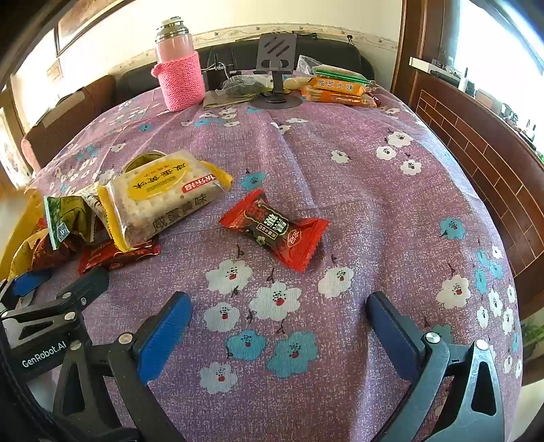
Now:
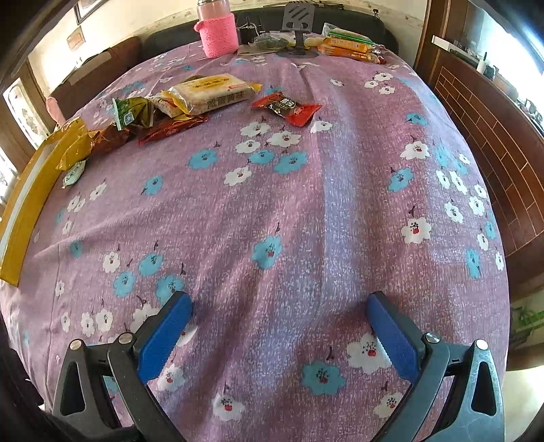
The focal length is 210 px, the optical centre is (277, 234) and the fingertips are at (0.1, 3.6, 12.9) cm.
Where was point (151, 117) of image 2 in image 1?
[91, 226]
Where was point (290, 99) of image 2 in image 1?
[279, 213]
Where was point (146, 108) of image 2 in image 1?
[82, 214]
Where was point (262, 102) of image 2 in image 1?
[235, 219]
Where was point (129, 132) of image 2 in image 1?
[68, 248]
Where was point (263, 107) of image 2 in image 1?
[238, 230]
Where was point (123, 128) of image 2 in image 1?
[59, 245]
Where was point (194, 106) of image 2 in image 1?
[135, 233]
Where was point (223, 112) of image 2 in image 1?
[180, 230]
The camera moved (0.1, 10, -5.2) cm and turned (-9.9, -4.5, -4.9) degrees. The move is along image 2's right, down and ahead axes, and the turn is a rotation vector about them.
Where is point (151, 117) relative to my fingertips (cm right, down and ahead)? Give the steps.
In image 1: (91, 226)
Lens distortion: too large to triangulate
Estimated depth ≈ 18.9 cm
Right of the camera ≈ -15.1 cm
Down from the camera ≈ -14.0 cm
From the fingertips = (right, down, depth) - fingertips = (-15.1, -14.0, 18.9) - (0.1, 3.6, 12.9) = (-15.2, -17.6, 6.0) cm
Between the fingers? no
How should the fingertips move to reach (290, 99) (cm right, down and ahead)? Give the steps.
In image 1: (279, 213)
Lens distortion: too large to triangulate
Estimated depth ≈ 17.7 cm
Right of the camera ≈ 1.3 cm
Down from the camera ≈ -13.4 cm
From the fingertips = (right, down, depth) - fingertips = (1.3, -13.4, 17.7) - (0.1, 3.6, 12.9) = (1.2, -17.0, 4.8) cm
Between the fingers? no
